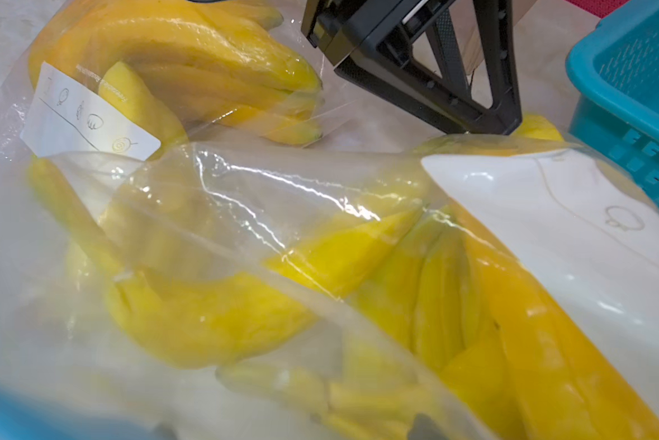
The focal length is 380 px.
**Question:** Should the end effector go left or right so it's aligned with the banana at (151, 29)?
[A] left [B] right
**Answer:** A

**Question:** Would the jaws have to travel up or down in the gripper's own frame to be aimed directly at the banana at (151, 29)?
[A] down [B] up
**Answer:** B

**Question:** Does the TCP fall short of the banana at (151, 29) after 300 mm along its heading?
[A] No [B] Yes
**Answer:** A

